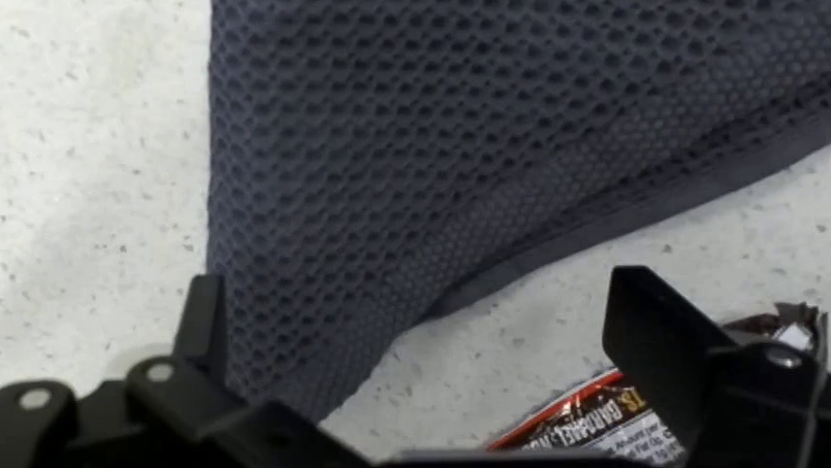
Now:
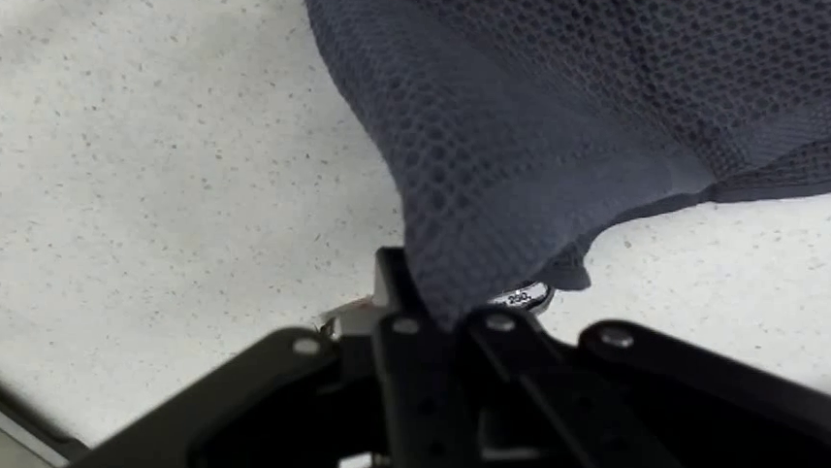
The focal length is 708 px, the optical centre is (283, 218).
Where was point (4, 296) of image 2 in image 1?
out of view
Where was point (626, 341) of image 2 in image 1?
on the gripper
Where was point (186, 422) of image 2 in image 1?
on the gripper
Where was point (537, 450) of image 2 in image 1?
on the gripper
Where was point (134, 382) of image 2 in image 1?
out of view
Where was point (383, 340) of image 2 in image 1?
on the gripper
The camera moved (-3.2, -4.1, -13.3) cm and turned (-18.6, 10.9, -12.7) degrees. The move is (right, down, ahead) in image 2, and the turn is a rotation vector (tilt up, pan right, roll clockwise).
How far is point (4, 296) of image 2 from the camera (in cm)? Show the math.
Match in image 1: out of view, so can't triangulate
Depth by eye ≈ 41.4 cm
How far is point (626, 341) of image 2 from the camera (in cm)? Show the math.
Match in image 1: it moves with the camera, so can't triangulate
Depth by eye ≈ 11.9 cm
